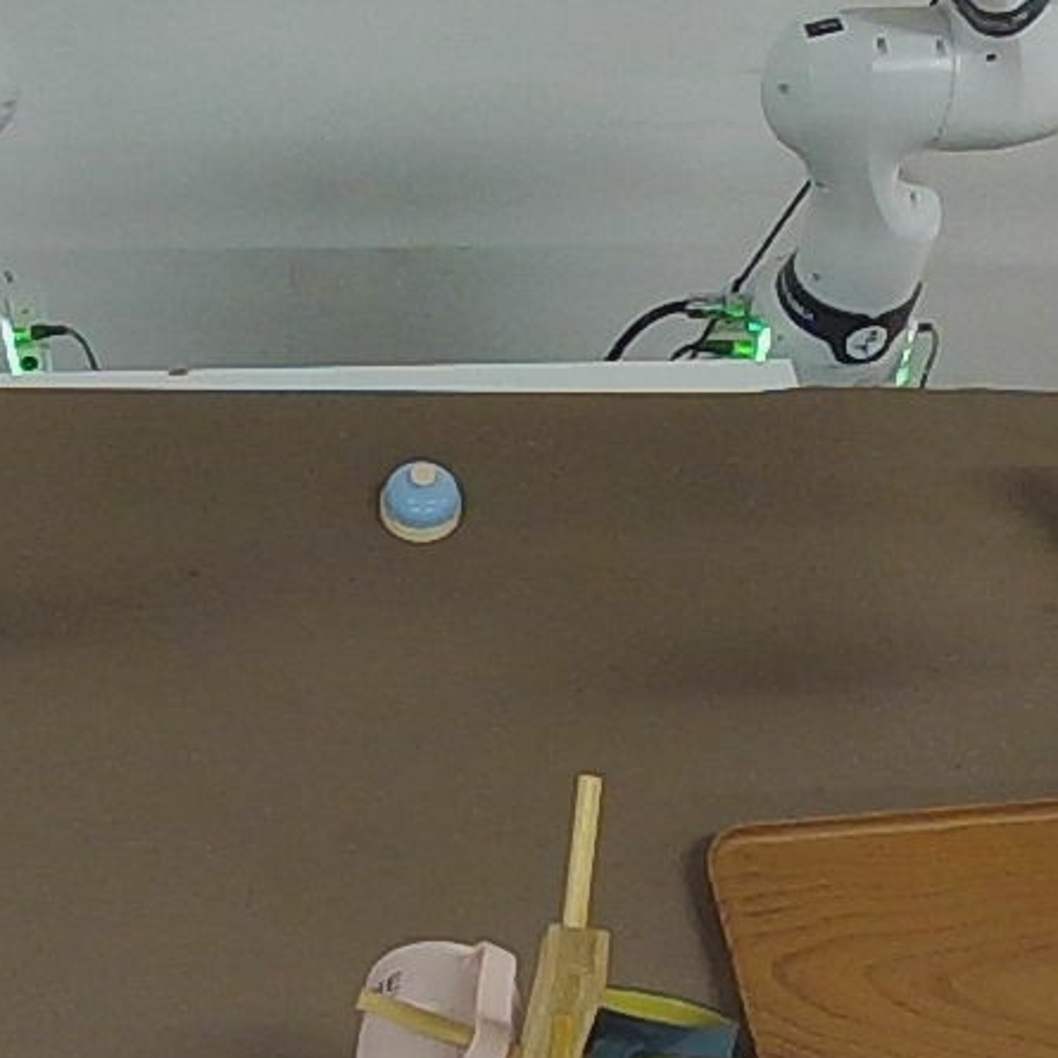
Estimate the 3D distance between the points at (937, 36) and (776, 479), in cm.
34.9
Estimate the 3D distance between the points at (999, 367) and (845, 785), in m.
1.317
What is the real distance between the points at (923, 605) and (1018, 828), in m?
0.199
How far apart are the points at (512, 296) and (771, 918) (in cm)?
120.0
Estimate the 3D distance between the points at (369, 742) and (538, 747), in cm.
12.0
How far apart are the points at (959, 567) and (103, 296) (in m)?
1.211
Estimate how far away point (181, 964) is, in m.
0.941
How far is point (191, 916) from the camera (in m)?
0.961
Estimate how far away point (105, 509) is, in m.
1.169
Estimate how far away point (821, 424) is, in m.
1.228
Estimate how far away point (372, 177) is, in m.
1.796
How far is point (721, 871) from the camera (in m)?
0.978
